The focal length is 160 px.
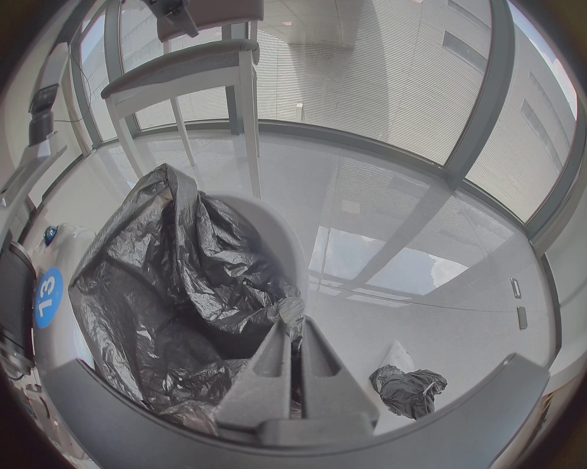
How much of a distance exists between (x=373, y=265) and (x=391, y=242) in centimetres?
11.3

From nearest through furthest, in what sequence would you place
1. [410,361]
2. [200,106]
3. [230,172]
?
[410,361]
[230,172]
[200,106]

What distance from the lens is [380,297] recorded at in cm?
32.4

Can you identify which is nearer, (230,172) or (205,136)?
(230,172)

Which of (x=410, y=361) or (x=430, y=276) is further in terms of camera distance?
(x=430, y=276)

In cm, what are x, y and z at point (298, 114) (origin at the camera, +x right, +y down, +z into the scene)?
(2.8, -73.8, 81.2)

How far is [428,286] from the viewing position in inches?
13.17

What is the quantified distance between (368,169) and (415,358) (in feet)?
2.411

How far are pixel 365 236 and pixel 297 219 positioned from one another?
0.677 feet

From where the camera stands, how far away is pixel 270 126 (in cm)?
86.3

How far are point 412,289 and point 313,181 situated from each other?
1.590 ft

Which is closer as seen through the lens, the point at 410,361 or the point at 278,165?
the point at 410,361

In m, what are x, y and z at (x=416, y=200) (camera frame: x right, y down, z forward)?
(0.524, -0.152, 0.560)

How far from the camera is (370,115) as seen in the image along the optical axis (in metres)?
0.708

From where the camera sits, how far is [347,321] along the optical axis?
0.964 ft

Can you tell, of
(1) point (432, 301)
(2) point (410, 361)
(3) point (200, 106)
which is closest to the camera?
(2) point (410, 361)

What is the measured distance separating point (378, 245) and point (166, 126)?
1669 millimetres

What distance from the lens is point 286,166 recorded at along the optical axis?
64.2 cm

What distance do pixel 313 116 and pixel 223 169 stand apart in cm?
62.6

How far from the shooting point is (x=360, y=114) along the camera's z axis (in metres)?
0.722

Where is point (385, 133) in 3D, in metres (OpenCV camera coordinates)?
(0.543, -0.605, 0.756)

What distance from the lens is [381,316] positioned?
297 mm

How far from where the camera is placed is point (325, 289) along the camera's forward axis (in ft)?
1.106
